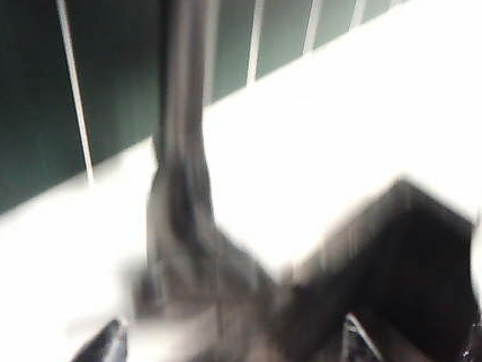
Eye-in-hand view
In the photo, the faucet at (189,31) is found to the left of the gripper.
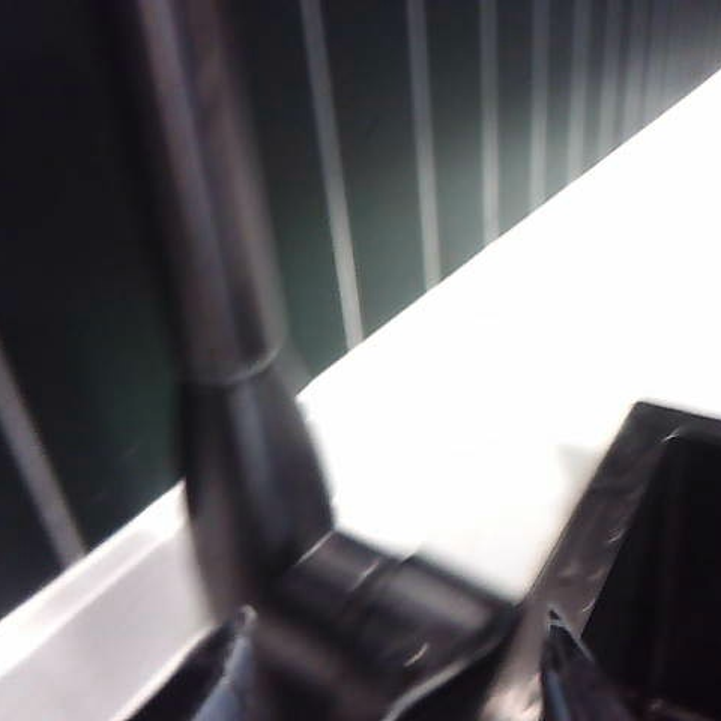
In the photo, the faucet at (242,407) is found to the left of the gripper.
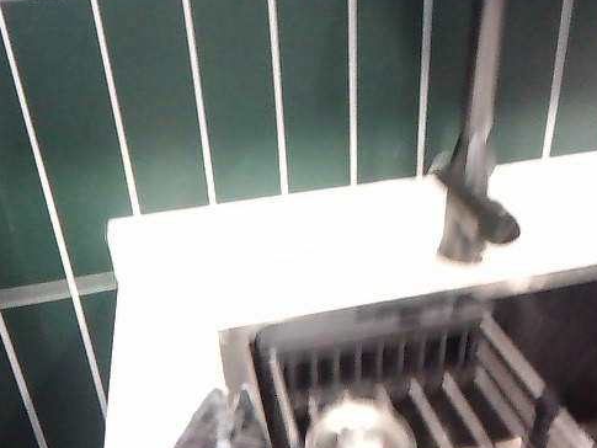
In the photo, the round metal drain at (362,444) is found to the right of the gripper.
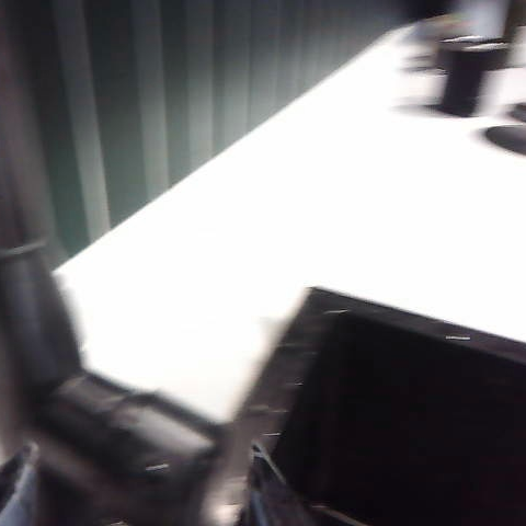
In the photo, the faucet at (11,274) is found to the left of the gripper.
